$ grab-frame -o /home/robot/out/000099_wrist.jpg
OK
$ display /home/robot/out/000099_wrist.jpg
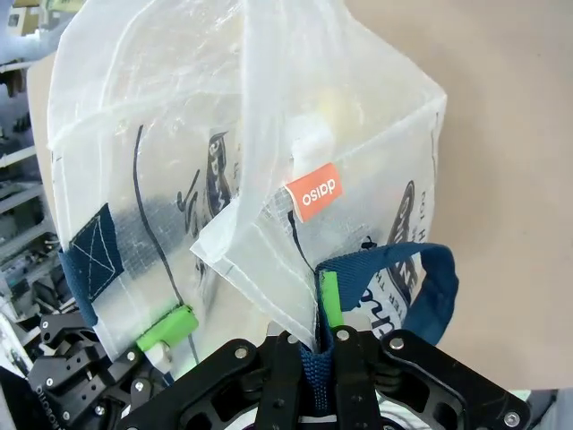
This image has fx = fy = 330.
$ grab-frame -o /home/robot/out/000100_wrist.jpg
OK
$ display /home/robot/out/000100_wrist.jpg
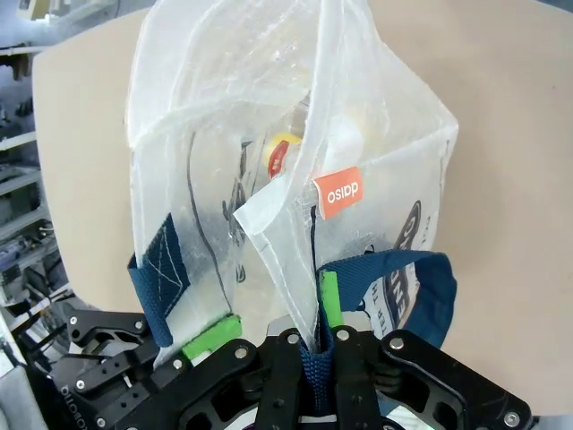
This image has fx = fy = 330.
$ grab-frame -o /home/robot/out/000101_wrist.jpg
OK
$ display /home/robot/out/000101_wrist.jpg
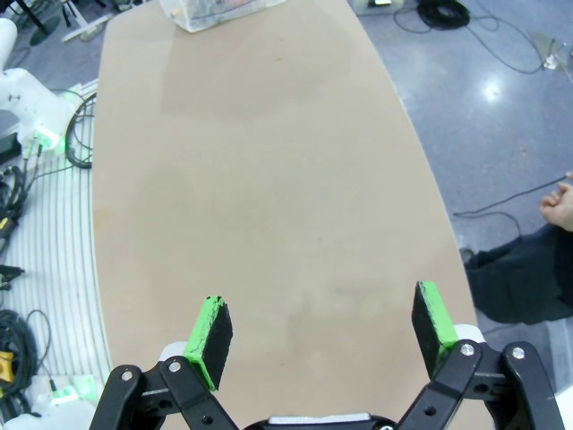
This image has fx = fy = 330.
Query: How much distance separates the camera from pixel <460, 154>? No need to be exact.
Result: The camera is 1302 millimetres from pixel <460, 154>.
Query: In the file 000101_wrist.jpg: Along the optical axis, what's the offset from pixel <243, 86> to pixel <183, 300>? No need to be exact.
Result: Looks like -120 millimetres.
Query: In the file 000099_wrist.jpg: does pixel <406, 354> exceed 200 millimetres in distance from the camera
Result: Nope.
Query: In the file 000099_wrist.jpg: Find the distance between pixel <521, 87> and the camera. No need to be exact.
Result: 275 millimetres or so.
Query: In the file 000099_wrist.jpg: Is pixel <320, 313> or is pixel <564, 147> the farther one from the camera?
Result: That's pixel <564, 147>.
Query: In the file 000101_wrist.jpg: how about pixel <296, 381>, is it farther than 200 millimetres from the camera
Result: Yep.
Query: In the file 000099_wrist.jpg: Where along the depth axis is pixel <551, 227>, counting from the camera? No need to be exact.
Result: Around 309 millimetres.
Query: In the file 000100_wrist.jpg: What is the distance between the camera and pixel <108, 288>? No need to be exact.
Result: It's 574 millimetres away.
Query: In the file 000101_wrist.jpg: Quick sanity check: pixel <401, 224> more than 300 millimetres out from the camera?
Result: Yep.
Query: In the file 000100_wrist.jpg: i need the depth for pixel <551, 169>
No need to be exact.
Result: Depth: 281 millimetres.
